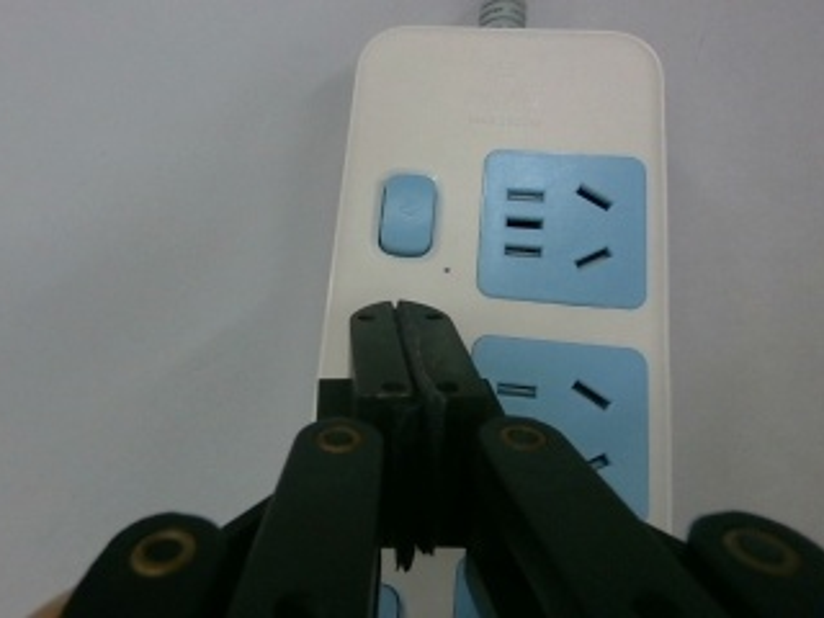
Question: If the robot kept only the left half of the image, would the power strip at [562, 166] still be visible?
1) no
2) yes
Answer: 1

Question: To shrink the gap between the power strip at [562, 166] and the blue rocker switch at [410, 217], which way in the picture should the power strip at [562, 166] be slid, left or right?
1) right
2) left
Answer: 2

